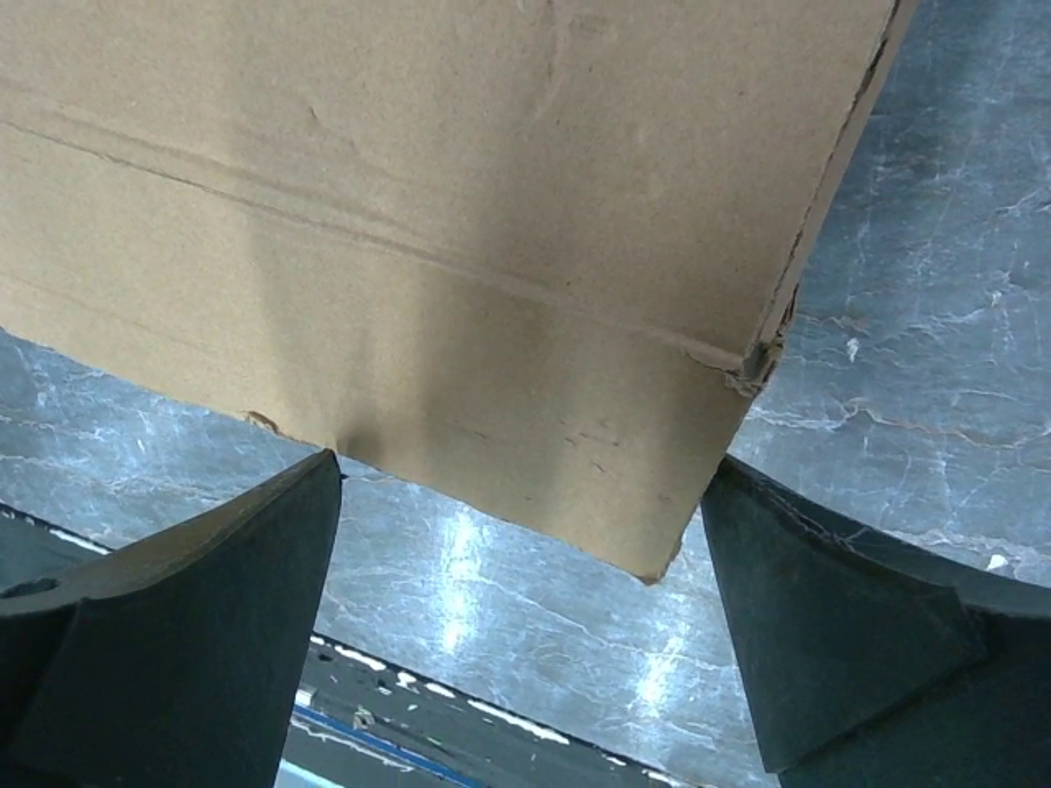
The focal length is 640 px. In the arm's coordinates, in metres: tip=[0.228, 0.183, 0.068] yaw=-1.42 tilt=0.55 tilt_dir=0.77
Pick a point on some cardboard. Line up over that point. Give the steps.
Cardboard: pixel (477, 245)
Spot straight below the gripper: (517, 468)
Gap right in the picture ~ 0.000 m
Gap up in the picture ~ 0.056 m
Picture right, in the arm's axes = (cos(yaw), sin(yaw)) = (cos(-1.42), sin(-1.42)) = (0.150, -0.989)
Picture up, in the arm's axes = (-sin(yaw), cos(yaw)) = (0.989, 0.150)
Move = gap right * picture right + gap up * picture up = 0.000 * (0.150, -0.989) + 0.056 * (0.989, 0.150) = (0.055, 0.008) m
New position = tip + move = (0.228, 0.183) + (0.055, 0.008) = (0.283, 0.191) m
Distance to move = sqrt(0.055**2 + 0.008**2) = 0.056 m
Lined up before the move (within 0.02 m)? 0.056 >= 0.02, so no
